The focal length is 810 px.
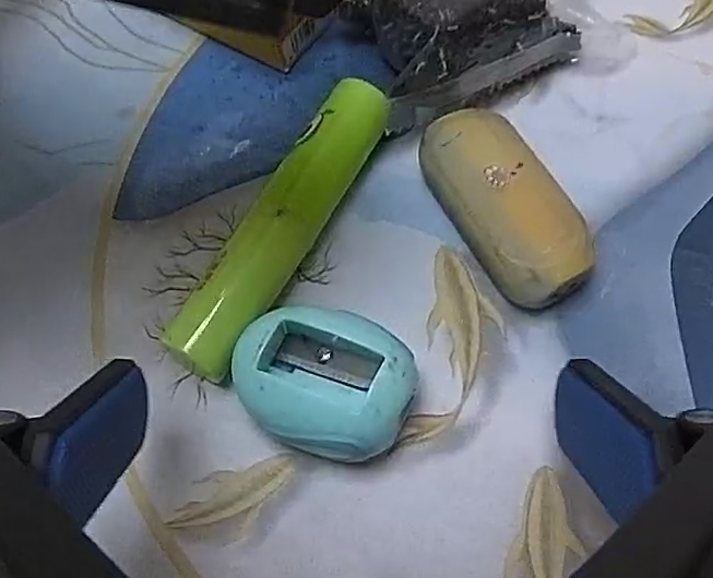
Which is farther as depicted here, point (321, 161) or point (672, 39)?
point (672, 39)

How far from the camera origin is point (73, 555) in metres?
0.067

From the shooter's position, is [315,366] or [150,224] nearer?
[315,366]

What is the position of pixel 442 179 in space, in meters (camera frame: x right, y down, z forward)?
(0.020, -0.026, 0.190)

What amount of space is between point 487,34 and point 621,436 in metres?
0.116

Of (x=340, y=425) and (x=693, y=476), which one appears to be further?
(x=340, y=425)

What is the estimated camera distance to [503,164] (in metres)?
0.183

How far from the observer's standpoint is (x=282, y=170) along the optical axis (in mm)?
194

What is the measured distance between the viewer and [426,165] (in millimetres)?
195

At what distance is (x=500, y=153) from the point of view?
0.604 feet

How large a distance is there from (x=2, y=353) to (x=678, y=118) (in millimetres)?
187

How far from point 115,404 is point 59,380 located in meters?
0.075

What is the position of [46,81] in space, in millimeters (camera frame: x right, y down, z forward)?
(-96, -62, 233)

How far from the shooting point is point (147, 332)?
0.638 feet

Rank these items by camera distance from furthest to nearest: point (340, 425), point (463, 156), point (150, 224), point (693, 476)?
1. point (150, 224)
2. point (463, 156)
3. point (340, 425)
4. point (693, 476)

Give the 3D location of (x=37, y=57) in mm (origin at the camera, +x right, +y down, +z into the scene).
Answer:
(-102, -71, 238)

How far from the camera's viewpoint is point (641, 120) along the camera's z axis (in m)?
0.203

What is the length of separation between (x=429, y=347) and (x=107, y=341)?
0.078 m

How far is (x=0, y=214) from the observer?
0.214 meters

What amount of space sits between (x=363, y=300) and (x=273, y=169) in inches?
1.74

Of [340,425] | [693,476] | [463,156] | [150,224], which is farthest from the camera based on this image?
[150,224]

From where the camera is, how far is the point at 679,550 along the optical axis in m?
0.068

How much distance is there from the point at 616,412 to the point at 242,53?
0.156 metres
